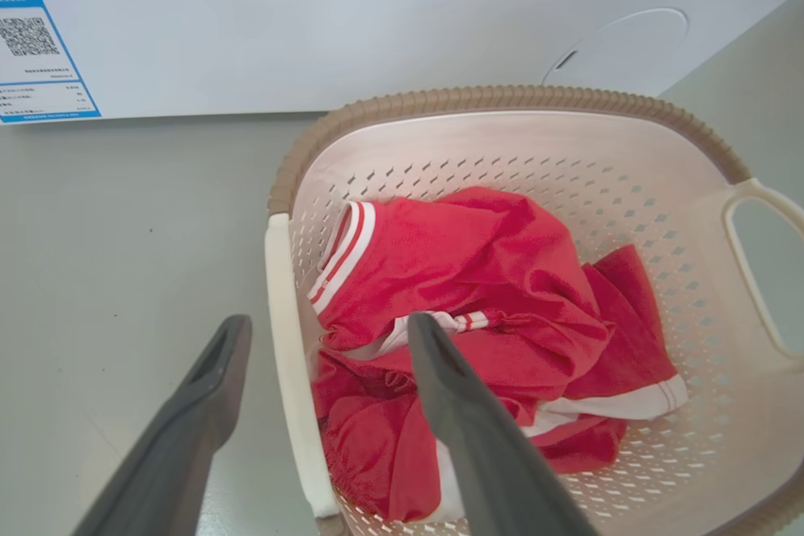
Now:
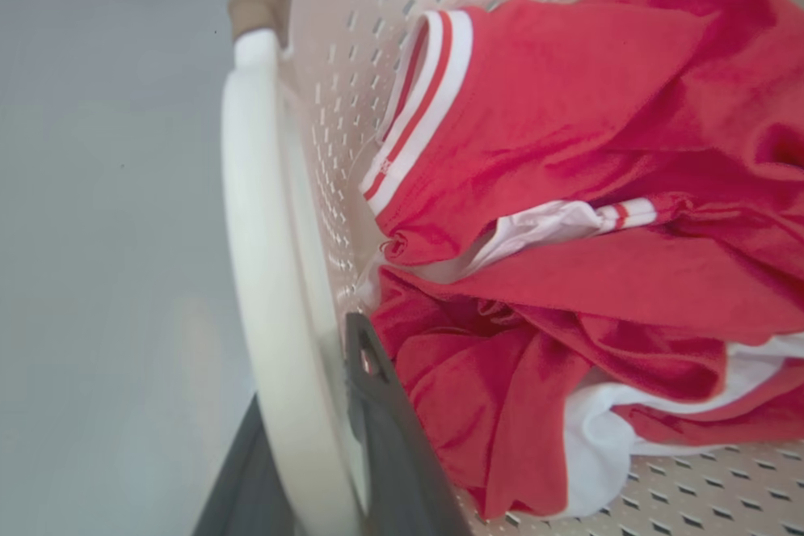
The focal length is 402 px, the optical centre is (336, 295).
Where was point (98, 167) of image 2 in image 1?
[0, 452]
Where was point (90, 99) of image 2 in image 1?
[10, 342]
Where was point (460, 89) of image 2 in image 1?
moved
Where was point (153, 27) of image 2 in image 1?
[118, 246]
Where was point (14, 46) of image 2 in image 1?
out of view
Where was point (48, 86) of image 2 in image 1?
out of view
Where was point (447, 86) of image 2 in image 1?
moved
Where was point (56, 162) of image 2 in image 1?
out of view
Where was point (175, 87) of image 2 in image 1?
[137, 330]
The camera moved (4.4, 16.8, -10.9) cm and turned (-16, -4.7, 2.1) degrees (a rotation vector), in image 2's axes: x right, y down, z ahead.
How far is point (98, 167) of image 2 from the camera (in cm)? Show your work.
In image 1: (0, 452)
Lens distortion: too large to triangulate
Estimated depth ~ 41.2 cm
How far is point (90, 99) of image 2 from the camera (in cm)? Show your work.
In image 1: (10, 342)
Lens distortion: too large to triangulate
Estimated depth ~ 42.2 cm
